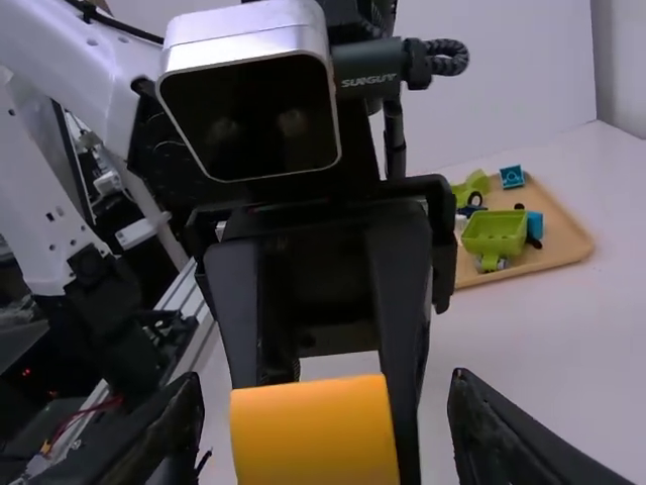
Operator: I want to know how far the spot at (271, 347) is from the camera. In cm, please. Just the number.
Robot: 11.6
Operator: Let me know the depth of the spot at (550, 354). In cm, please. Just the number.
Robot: 34.8
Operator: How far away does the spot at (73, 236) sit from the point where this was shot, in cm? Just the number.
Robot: 36.5
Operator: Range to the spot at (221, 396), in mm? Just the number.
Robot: 454
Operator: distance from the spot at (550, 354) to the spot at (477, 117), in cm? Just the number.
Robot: 51.8
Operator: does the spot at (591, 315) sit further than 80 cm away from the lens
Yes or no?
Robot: No.
